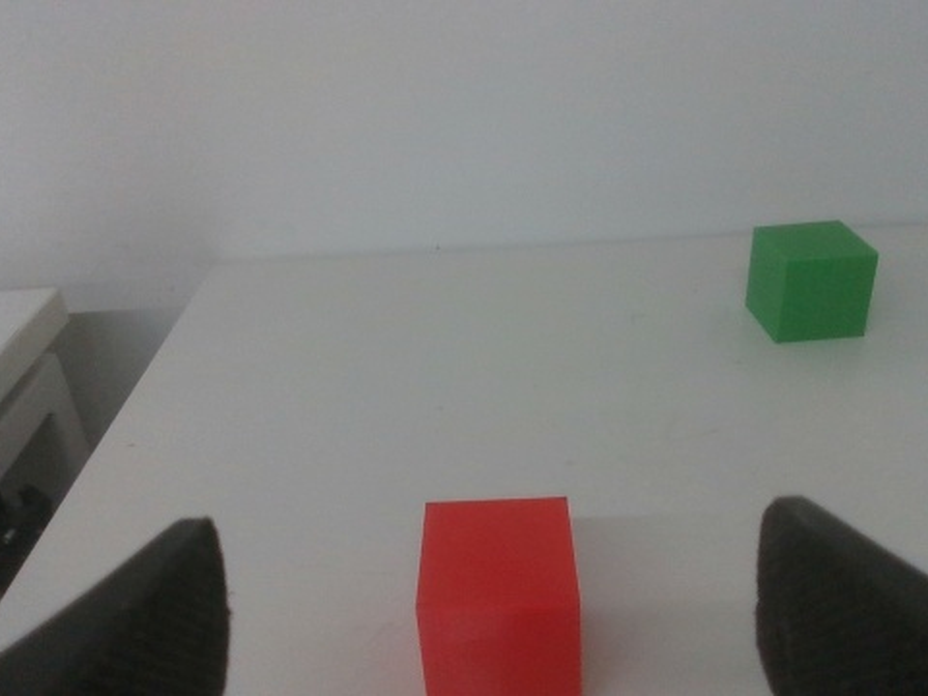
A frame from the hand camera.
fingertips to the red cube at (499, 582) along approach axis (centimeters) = 12.1
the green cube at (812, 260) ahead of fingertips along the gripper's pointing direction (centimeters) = 35.7
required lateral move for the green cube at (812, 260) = right
